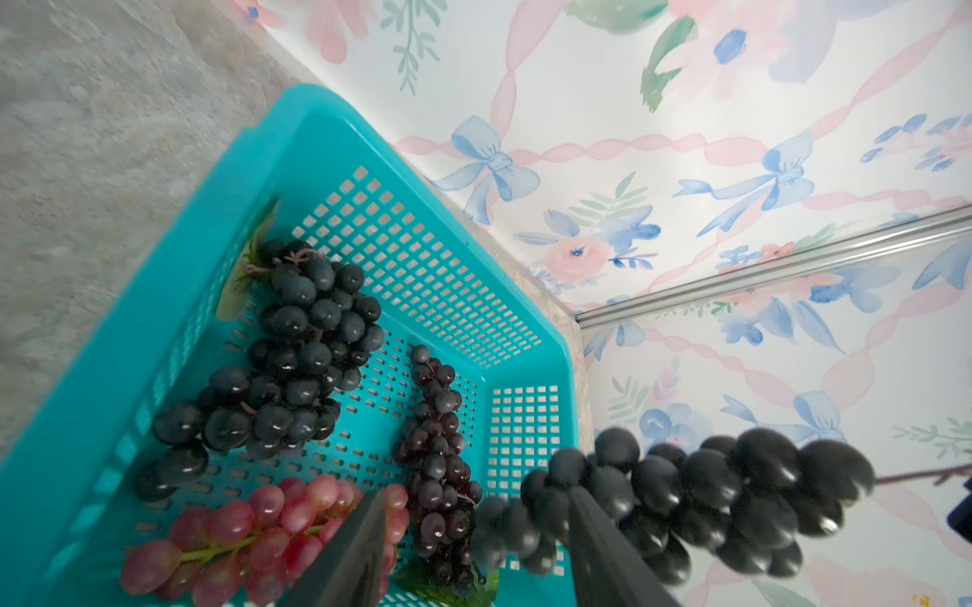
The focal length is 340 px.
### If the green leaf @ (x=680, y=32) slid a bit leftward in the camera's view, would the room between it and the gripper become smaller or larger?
Smaller

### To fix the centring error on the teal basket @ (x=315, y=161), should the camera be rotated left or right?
Left

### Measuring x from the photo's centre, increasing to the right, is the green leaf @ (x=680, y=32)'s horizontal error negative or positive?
Positive

